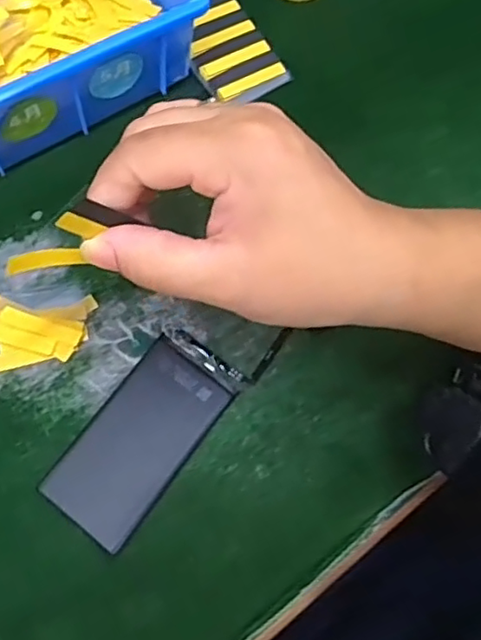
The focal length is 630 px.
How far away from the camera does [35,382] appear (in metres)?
0.284

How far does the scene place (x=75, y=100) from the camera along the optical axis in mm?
288

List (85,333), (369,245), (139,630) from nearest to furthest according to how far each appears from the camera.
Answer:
(369,245) < (139,630) < (85,333)

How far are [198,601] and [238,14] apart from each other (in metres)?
0.298

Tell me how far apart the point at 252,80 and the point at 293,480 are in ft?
0.678

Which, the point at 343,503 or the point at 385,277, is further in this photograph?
the point at 343,503

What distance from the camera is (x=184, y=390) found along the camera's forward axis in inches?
11.16

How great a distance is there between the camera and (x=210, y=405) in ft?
0.931

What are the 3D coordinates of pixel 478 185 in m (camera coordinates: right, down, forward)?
(0.128, -0.073, 0.338)

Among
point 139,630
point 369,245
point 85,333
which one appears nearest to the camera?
point 369,245

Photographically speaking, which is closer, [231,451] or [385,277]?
[385,277]

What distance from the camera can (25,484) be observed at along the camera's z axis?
0.890 feet

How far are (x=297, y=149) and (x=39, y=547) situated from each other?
7.43 inches

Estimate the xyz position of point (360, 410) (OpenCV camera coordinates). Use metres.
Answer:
(0.053, 0.039, 0.289)

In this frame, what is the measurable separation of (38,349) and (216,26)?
20.8cm

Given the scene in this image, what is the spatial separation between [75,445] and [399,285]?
15.3 cm

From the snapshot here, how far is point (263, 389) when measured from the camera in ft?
0.961

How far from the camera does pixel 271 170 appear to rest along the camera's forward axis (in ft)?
0.629

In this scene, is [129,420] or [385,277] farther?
[129,420]

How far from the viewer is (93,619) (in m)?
0.259

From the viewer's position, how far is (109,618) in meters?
0.259

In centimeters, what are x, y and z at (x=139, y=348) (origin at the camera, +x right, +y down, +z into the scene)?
(-4.7, 1.2, 29.2)

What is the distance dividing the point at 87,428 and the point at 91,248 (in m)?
0.097
